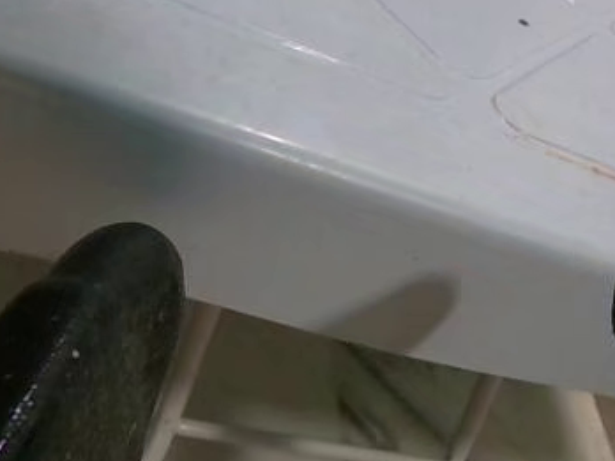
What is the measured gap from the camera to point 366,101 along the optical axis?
141mm

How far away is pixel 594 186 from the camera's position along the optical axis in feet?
0.508

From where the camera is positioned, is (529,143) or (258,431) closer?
(529,143)

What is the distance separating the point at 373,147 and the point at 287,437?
0.811 meters

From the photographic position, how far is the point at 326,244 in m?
0.130

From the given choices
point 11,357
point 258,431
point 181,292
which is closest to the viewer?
point 11,357

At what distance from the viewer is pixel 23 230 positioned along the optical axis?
0.407 ft

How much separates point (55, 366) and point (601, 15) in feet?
0.786

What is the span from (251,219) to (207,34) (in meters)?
0.037

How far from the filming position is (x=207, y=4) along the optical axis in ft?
0.464

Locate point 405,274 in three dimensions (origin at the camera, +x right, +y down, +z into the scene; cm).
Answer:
(1.9, 0.8, 13.6)

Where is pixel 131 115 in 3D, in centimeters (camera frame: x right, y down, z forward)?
(-2.7, -1.8, 11.2)

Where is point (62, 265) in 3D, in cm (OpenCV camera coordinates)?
(-2.8, 0.4, 8.3)

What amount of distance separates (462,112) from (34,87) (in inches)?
3.46

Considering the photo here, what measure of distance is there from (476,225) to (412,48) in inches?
2.15

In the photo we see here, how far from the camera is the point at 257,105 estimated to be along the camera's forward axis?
0.124 meters

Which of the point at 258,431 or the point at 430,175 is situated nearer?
the point at 430,175

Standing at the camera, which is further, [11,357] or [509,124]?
[509,124]

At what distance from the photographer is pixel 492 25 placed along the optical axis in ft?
0.649

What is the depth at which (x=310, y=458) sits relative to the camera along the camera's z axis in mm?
914

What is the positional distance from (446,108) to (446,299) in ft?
0.137

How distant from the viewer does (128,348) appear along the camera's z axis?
0.080 m

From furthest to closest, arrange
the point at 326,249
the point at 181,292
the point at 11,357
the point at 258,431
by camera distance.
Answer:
the point at 258,431 → the point at 326,249 → the point at 181,292 → the point at 11,357
